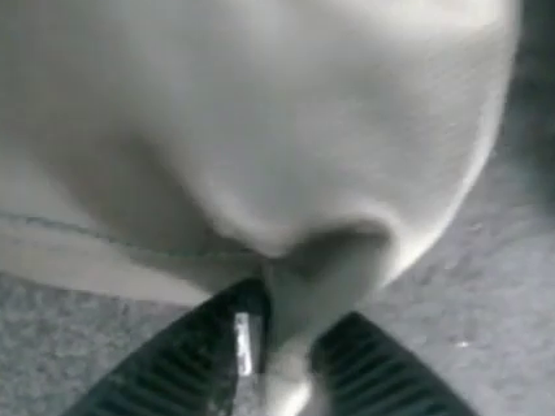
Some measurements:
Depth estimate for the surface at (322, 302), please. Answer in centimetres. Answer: The depth is 12.0 cm.
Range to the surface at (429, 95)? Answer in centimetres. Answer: Approximately 11.8 cm.
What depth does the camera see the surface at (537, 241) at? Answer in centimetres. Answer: Around 13.6 cm.
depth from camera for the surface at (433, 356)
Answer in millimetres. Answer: The depth is 145 mm.
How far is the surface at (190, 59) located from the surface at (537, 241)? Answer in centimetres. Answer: Looks like 8.8 cm.
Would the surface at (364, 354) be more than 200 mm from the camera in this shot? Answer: No.
